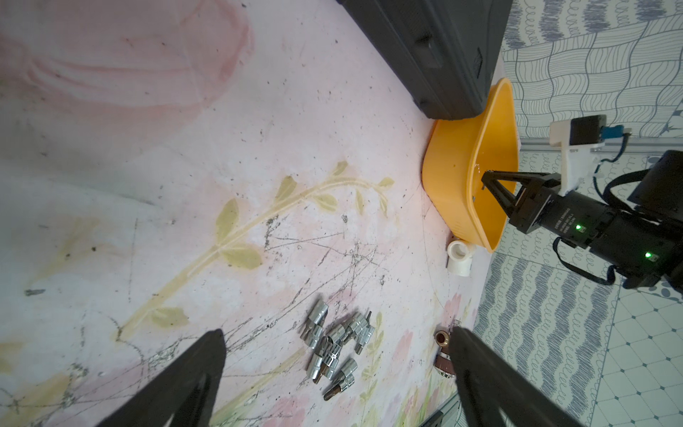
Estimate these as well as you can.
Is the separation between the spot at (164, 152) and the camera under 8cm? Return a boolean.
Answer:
false
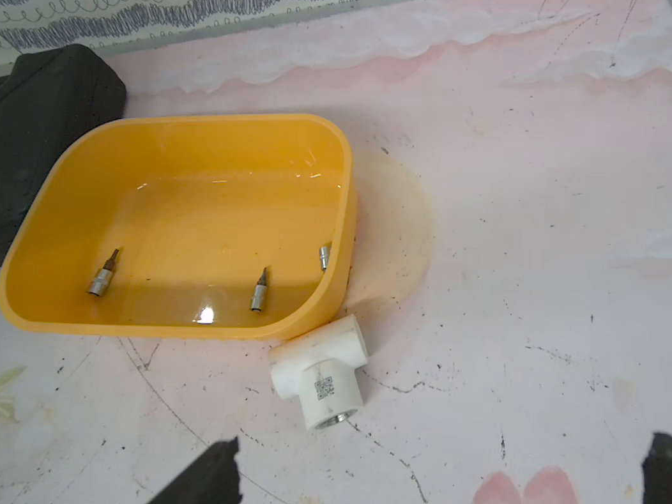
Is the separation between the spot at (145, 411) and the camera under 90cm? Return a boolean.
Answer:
true
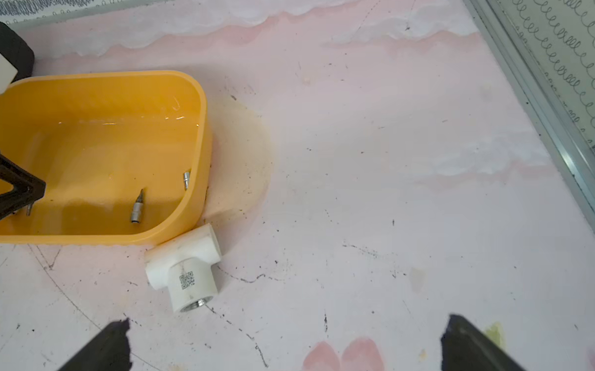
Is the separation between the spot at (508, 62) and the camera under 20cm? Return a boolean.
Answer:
false
